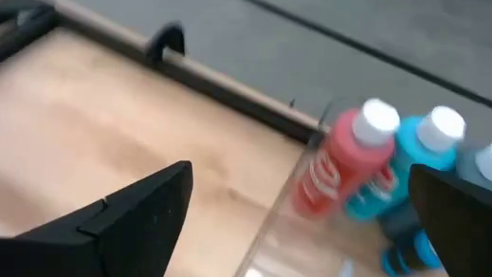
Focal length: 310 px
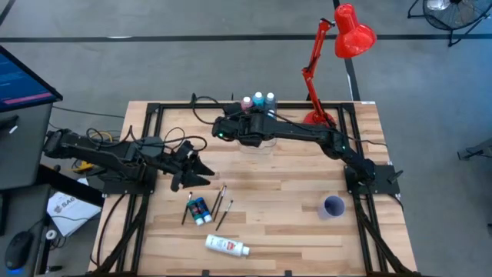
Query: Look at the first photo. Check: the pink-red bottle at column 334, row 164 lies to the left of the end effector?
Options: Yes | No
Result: No
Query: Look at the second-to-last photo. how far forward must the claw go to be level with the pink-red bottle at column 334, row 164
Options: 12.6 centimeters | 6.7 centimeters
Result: 12.6 centimeters
